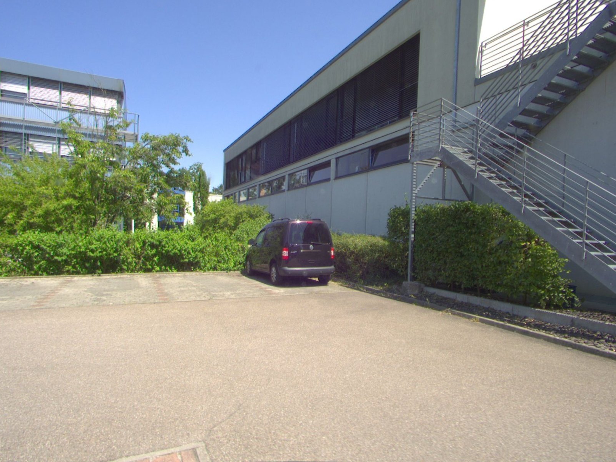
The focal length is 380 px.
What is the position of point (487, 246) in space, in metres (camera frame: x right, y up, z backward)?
(3.45, -0.29, -7.39)

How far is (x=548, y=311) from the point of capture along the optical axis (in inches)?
264

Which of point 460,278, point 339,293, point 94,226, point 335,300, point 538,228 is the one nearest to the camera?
point 538,228

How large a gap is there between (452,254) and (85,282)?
31.9 ft

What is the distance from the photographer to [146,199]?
49.9 ft

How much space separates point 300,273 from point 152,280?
15.3ft

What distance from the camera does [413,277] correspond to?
9.53 meters

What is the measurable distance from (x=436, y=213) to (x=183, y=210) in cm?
1120

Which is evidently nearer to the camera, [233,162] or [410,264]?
[410,264]

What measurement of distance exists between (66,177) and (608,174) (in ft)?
49.6

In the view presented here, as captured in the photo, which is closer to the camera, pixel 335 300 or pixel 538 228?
pixel 538 228

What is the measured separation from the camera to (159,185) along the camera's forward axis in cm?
1551

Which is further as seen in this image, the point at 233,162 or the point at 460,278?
the point at 233,162

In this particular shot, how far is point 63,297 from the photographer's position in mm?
8110

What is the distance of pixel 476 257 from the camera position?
764 centimetres

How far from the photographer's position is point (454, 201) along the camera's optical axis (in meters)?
10.1

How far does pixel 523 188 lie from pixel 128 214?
14724mm

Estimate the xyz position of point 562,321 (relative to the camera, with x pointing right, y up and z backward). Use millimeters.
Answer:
(4058, -1387, -6189)

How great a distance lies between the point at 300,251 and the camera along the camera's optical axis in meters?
10.3

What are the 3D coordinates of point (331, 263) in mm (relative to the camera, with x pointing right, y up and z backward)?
(656, -907, -10817)

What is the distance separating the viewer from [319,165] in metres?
19.3

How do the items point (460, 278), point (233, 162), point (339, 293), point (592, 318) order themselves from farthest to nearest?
1. point (233, 162)
2. point (339, 293)
3. point (460, 278)
4. point (592, 318)

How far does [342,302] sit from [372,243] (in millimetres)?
3182
